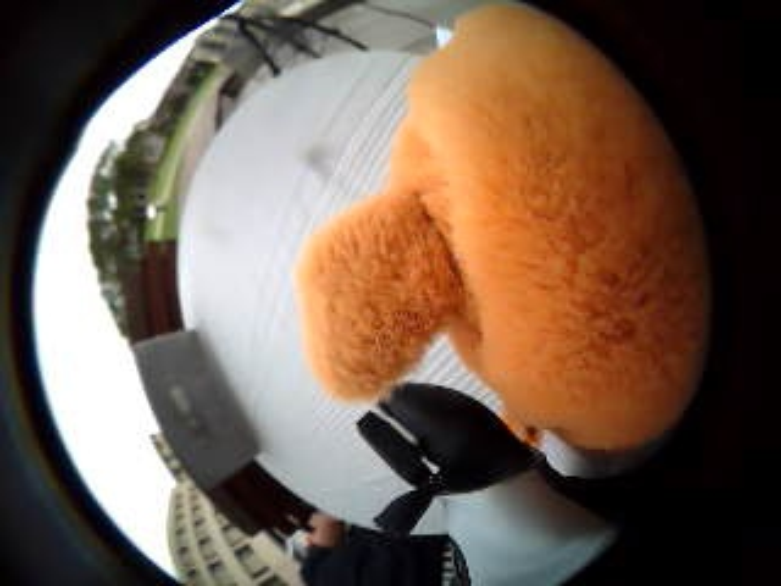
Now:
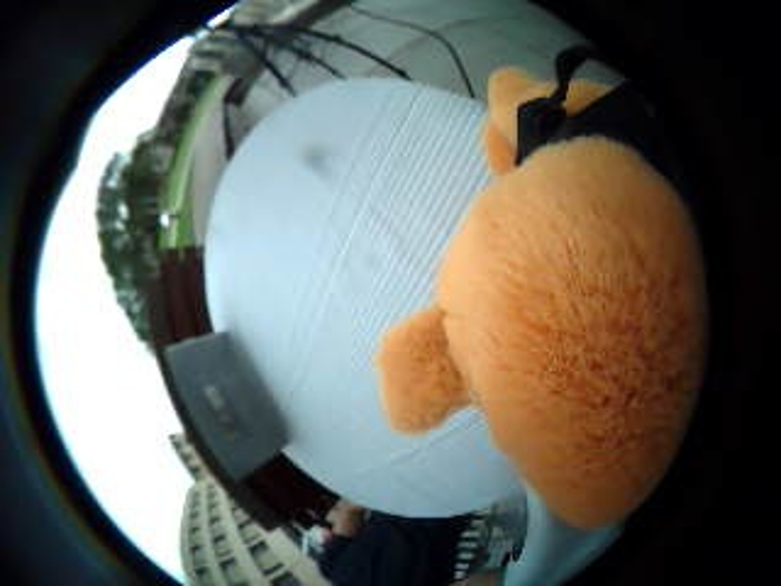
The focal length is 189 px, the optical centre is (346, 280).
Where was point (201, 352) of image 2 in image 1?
[168, 351]
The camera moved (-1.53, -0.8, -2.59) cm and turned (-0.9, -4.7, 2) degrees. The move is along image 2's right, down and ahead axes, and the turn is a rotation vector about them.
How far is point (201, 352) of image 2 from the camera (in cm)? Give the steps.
In image 1: (168, 351)
Lens distortion: too large to triangulate
Depth by eye: about 33.7 cm
